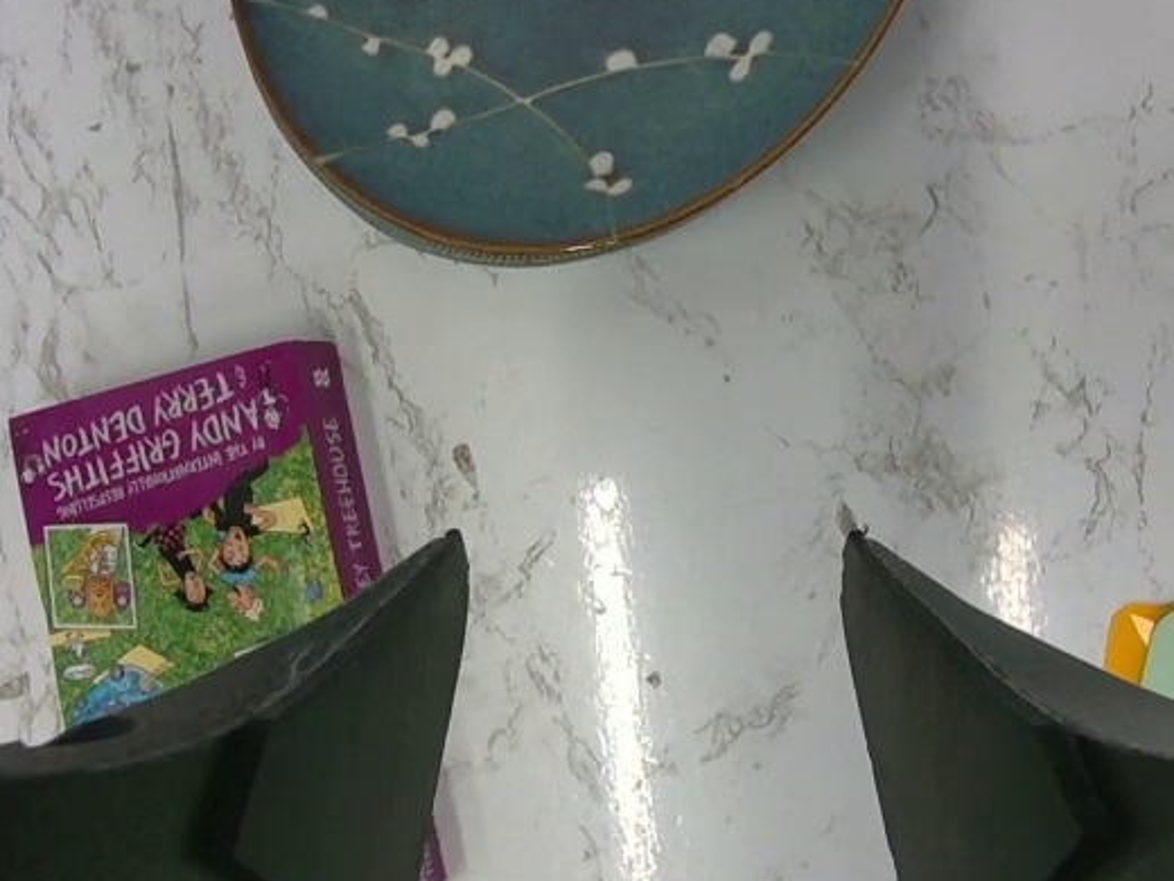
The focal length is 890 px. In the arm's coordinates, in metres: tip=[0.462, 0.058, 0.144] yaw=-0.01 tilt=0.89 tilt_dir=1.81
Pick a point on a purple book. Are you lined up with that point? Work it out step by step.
Purple book: pixel (199, 525)
Where the gripper would land if lowered vertically: (775, 501)
Gap right in the image ≈ -0.196 m
Gap up in the image ≈ -0.011 m
Image right, in the arm's axes = (cos(yaw), sin(yaw)) = (cos(-0.01), sin(-0.01)) = (1.000, -0.010)
Image up, in the arm's axes = (-sin(yaw), cos(yaw)) = (0.010, 1.000)
Move = gap right × image right + gap up × image up = -0.196 × (1.000, -0.010) + (-0.011) × (0.010, 1.000) = (-0.196, -0.009) m
Target = tip + move = (0.462, 0.058) + (-0.196, -0.009) = (0.266, 0.049) m
Distance to move = √((-0.196)² + (-0.009)²) = 0.196 m
Lined up (within 0.02 m)? 0.196 ≥ 0.02, so no
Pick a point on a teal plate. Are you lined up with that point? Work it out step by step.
Teal plate: pixel (524, 80)
Where the gripper would land if lowered vertically: (775, 501)
Gap right in the image ≈ -0.070 m
Gap up in the image ≈ 0.126 m
Image right, in the arm's axes = (cos(yaw), sin(yaw)) = (cos(-0.01), sin(-0.01)) = (1.000, -0.010)
Image up, in the arm's axes = (-sin(yaw), cos(yaw)) = (0.010, 1.000)
Move = gap right × image right + gap up × image up = -0.070 × (1.000, -0.010) + 0.126 × (0.010, 1.000) = (-0.069, 0.127) m
Target = tip + move = (0.462, 0.058) + (-0.069, 0.127) = (0.393, 0.185) m
Distance to move = √((-0.069)² + 0.127²) = 0.145 m
Lined up (within 0.02 m)? 0.145 ≥ 0.02, so no
